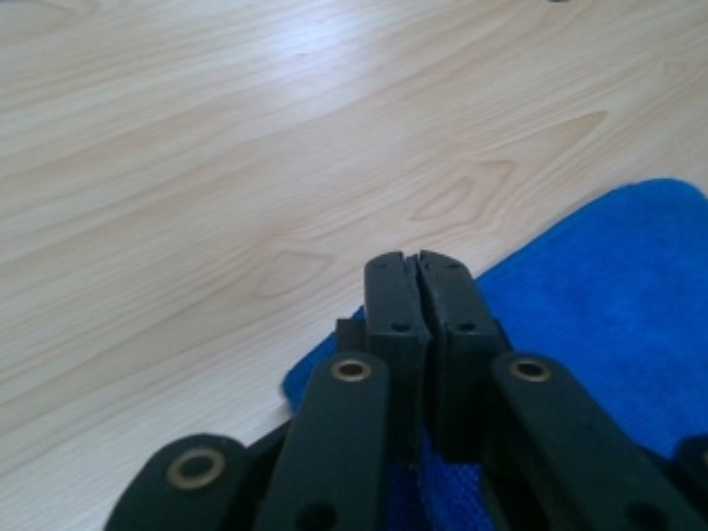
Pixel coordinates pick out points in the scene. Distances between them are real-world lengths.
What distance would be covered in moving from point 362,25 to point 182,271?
0.17 m

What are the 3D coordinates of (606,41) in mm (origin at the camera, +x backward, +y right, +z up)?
(-282, 149, 133)

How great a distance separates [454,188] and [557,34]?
145 mm

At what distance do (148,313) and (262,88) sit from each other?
0.12m

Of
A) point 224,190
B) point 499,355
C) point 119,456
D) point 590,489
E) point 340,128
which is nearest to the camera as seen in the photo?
point 590,489

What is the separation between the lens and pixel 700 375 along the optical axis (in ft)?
0.58

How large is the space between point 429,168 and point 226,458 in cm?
17.0

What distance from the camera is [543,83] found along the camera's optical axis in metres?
0.25

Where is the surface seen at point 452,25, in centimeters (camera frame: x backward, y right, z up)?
(-26.5, 5.4, 13.2)

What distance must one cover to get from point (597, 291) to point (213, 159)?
16.0 cm

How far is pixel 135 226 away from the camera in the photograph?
0.569 ft

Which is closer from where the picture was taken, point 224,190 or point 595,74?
point 224,190

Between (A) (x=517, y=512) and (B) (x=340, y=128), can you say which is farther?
(B) (x=340, y=128)

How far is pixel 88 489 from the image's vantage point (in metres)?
0.13

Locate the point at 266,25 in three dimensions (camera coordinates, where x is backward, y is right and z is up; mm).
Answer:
(-240, -43, 119)

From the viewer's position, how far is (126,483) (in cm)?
13.3

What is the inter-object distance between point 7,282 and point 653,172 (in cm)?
27.1

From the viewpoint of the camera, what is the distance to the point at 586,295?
186 mm

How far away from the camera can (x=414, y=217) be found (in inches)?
7.65

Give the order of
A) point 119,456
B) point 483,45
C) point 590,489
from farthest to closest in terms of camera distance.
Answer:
point 483,45
point 119,456
point 590,489

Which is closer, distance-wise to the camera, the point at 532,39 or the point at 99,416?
the point at 99,416

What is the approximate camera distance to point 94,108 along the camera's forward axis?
0.20m

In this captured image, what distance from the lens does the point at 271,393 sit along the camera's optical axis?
151mm
